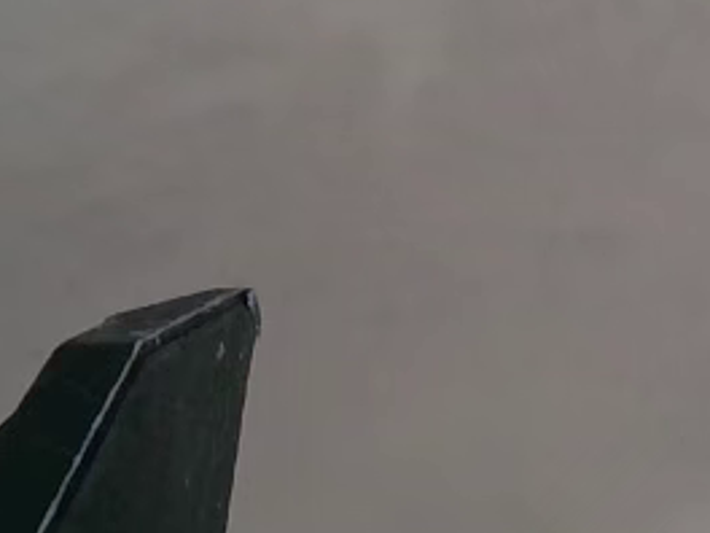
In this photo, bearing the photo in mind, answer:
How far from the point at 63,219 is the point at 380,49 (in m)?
0.065

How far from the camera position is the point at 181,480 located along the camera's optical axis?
3.23 inches

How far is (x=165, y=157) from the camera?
193mm

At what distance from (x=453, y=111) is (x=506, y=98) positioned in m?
0.011

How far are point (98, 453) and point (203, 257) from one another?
0.118m

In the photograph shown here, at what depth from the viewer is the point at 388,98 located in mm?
199

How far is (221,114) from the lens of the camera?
0.196 metres

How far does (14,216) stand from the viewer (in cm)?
18.9

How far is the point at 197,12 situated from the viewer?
0.662ft

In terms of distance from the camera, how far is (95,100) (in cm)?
19.6

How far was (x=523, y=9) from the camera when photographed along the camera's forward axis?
206 mm

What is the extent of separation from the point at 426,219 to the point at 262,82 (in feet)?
0.131

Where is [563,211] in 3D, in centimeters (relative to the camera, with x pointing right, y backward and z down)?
(3.9, -19.4, -1.0)

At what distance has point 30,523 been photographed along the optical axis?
6.5 centimetres

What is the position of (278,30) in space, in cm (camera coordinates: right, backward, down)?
(-1.4, -20.2, -4.4)

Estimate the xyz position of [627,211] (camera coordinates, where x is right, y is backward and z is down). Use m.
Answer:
(0.051, -0.194, -0.010)
